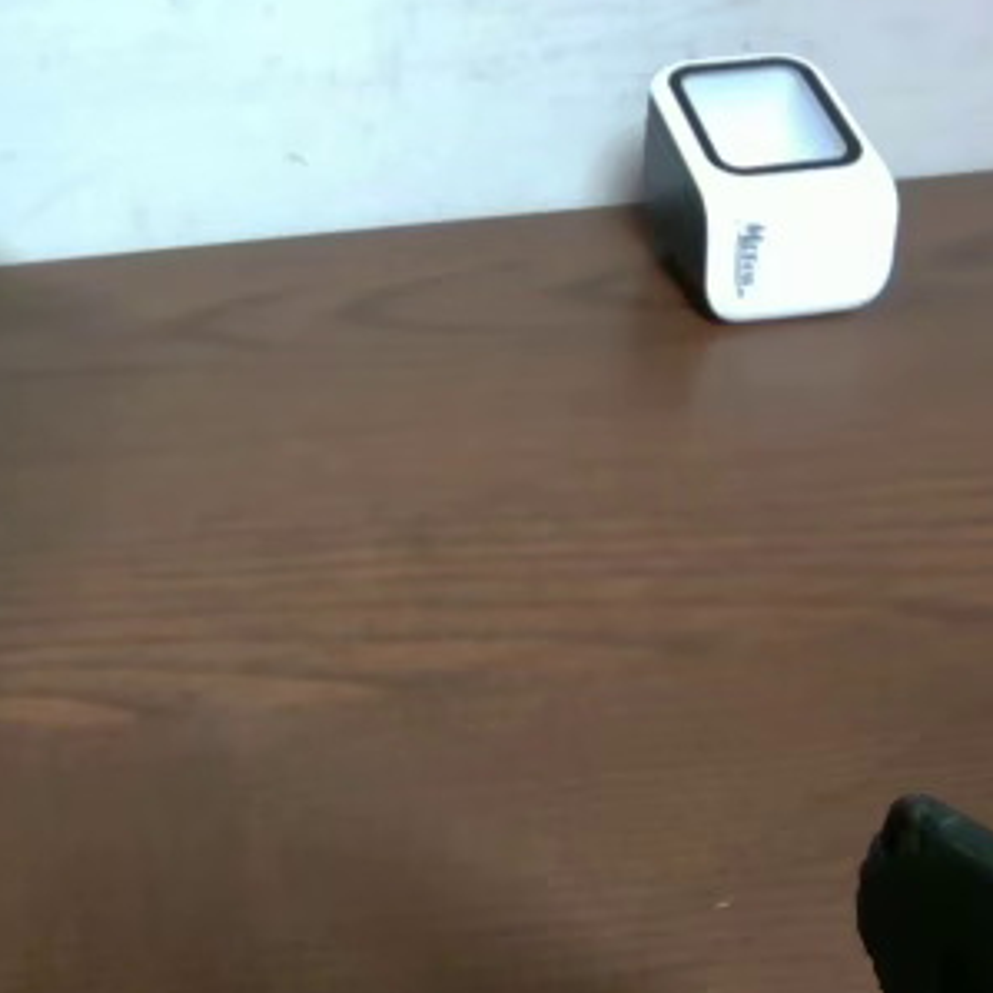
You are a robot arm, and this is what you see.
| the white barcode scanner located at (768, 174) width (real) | 4.3 inches |
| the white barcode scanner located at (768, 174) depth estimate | 17.9 inches |
